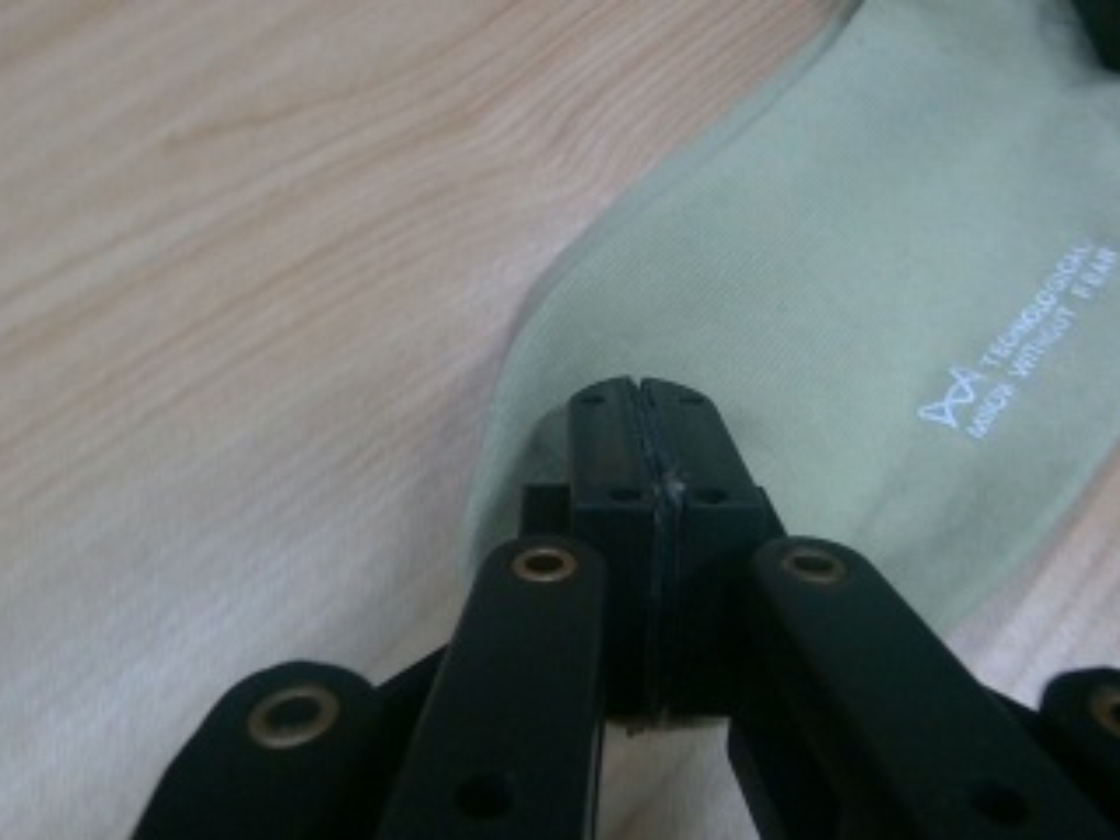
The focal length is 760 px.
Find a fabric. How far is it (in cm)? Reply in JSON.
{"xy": [911, 264], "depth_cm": 11.9}
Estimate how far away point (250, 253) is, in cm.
13.3
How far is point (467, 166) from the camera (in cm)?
14.3
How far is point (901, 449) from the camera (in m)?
0.10
